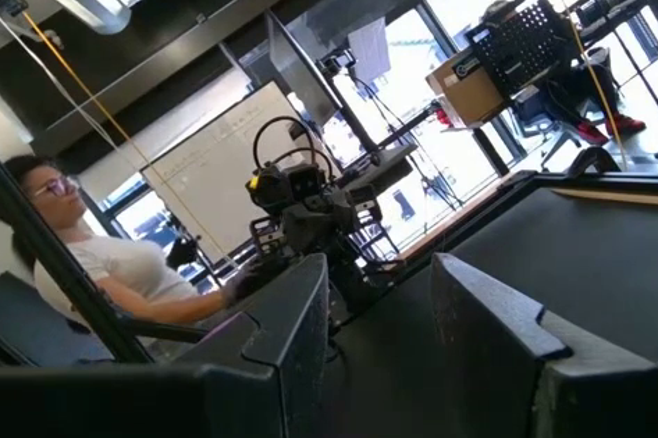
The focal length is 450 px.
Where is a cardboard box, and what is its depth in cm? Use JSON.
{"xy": [459, 81], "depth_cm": 238.4}
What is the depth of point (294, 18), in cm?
371.0
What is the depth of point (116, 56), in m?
3.474
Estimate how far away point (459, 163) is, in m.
3.749
